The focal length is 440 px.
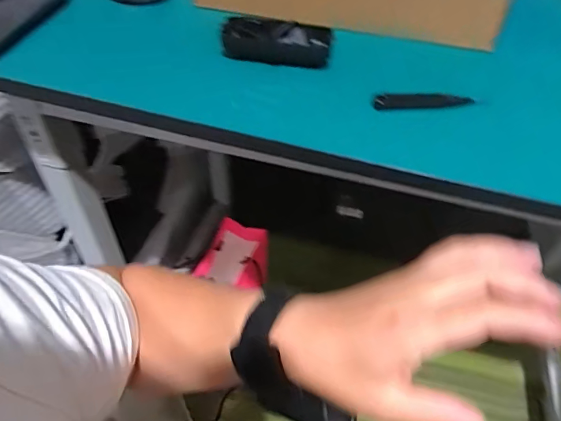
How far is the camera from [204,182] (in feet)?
3.91

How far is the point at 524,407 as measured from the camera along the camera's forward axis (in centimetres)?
93.5

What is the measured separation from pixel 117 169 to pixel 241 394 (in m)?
0.54

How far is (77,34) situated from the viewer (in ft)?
2.01

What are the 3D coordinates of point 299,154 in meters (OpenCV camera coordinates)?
(0.017, -0.045, 0.362)

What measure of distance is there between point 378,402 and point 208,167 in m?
0.99

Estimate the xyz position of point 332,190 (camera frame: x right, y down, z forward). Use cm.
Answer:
(14.6, -5.1, 117.0)

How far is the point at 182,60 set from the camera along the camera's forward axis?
61.6 cm

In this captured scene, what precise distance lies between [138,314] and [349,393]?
6.01 inches

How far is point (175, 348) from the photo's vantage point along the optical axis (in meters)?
0.29

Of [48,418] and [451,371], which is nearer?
[48,418]

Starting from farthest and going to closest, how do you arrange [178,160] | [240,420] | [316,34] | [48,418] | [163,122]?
[178,160]
[240,420]
[316,34]
[163,122]
[48,418]

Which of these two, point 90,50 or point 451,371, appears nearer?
point 90,50

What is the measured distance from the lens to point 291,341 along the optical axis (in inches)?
9.56

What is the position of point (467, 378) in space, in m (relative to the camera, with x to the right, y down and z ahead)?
(0.447, 0.399, 0.991)

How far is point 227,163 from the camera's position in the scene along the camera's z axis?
1.15m

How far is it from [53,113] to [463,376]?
0.97 metres

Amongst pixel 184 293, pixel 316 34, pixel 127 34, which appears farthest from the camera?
pixel 127 34

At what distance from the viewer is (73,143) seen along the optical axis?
612 mm

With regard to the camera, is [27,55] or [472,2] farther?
[27,55]

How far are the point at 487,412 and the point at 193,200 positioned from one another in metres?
0.89

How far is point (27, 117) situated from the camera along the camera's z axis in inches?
20.82
